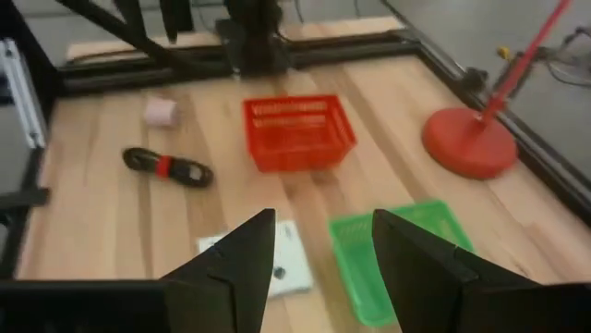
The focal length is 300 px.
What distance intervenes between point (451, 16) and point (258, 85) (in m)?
2.934

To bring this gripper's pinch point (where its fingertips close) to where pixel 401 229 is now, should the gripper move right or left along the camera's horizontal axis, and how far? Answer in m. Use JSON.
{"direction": "right", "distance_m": 0.019}

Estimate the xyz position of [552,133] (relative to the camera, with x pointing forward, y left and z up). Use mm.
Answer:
(1885, -1622, 220)

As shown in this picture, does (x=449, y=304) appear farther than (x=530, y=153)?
No

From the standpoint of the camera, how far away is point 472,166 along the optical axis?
1.492 feet

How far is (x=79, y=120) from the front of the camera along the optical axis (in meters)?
0.480

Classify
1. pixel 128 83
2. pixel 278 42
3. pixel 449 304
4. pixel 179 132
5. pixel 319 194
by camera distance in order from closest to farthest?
1. pixel 449 304
2. pixel 319 194
3. pixel 179 132
4. pixel 128 83
5. pixel 278 42

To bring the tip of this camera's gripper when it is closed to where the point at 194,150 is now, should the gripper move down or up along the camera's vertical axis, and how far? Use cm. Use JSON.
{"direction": "up", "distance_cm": 4.6}

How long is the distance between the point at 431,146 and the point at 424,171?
0.048 meters

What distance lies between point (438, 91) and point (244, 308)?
2.125 ft

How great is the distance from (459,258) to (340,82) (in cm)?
57.0

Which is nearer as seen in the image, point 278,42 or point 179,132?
point 179,132

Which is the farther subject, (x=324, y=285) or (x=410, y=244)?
(x=324, y=285)

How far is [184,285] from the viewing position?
0.130 feet

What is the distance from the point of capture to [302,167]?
44.9 cm

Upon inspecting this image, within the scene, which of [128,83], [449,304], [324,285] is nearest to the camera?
[449,304]

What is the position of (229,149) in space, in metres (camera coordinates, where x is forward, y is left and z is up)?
(0.468, 0.106, 0.029)

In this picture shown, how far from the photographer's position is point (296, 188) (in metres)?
0.433

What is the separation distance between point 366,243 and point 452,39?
2.704m

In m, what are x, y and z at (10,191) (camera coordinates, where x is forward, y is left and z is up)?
(0.386, 0.373, -0.029)

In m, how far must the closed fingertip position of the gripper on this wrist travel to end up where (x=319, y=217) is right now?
0.301

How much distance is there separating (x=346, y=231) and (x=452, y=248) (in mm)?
287

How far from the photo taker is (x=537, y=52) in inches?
17.21

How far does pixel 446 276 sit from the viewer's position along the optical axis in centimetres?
6.3

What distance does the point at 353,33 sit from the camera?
2.365ft

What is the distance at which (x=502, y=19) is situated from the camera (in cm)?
278.8

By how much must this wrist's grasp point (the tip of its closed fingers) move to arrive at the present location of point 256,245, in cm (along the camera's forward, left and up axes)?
(-3.3, 2.1, -0.1)
